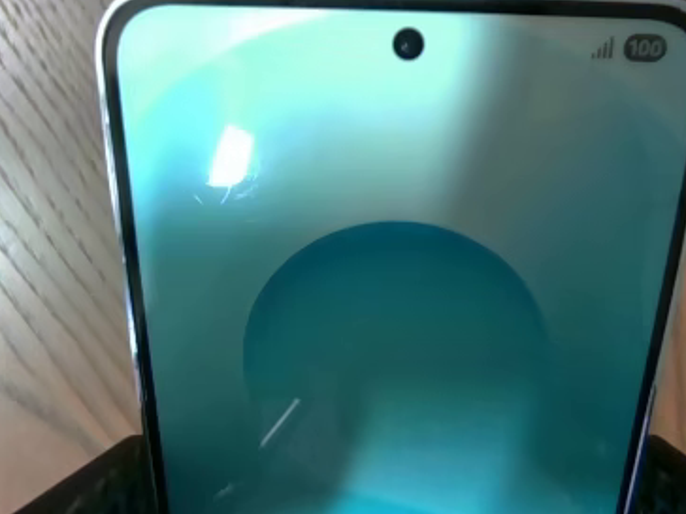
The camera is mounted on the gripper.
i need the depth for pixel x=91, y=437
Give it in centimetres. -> Approximately 23.7 cm.
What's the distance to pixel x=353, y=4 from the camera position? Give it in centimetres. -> About 7.0 cm from the camera.
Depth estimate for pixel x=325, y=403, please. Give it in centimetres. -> It's about 8.7 cm away.
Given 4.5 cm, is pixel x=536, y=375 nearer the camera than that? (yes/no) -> No
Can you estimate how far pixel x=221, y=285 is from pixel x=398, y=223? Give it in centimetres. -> Around 2.5 cm.
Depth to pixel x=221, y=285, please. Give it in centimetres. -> It's roughly 8.3 cm from the lens.
